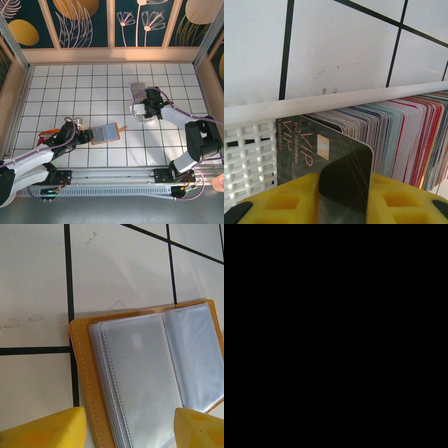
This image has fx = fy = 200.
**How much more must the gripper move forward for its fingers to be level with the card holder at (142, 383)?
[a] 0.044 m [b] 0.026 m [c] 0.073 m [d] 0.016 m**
[a]

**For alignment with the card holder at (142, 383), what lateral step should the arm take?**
0.010 m to the right

